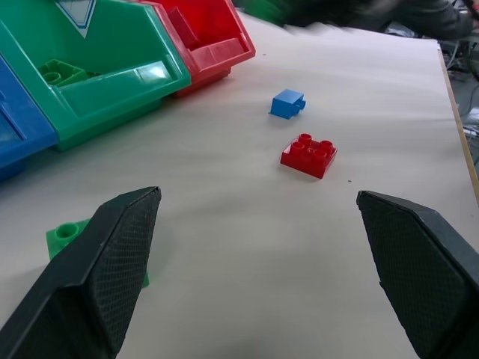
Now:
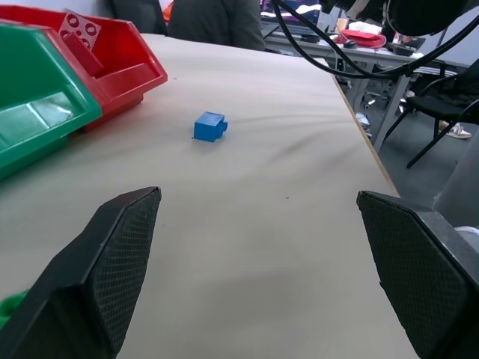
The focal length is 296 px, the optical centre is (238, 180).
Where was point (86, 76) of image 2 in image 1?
[182, 48]
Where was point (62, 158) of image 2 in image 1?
[155, 118]
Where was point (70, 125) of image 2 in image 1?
[163, 90]
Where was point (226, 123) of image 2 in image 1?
[304, 102]
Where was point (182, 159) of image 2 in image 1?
[255, 131]
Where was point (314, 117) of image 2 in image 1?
[405, 104]
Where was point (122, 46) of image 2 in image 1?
[218, 21]
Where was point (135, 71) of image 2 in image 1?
[226, 45]
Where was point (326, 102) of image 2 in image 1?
[424, 90]
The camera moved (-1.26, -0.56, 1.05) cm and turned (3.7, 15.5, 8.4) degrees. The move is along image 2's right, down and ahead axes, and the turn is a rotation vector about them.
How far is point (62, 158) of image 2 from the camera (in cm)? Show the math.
In image 1: (155, 118)
Lens distortion: small
With the camera's turn undone = (155, 118) rotated by (-3.7, -15.5, -8.4) degrees = (53, 152)
Shift in x = 53 - 62 = -9 px, too small to triangulate
Depth: about 21.3 cm
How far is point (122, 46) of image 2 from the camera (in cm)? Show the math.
In image 1: (218, 21)
Lens distortion: small
With the camera's turn undone = (218, 21) rotated by (-3.7, -15.5, -8.4) degrees = (113, 46)
Shift in x = 113 - 122 = -9 px, too small to triangulate
Depth: about 31.1 cm
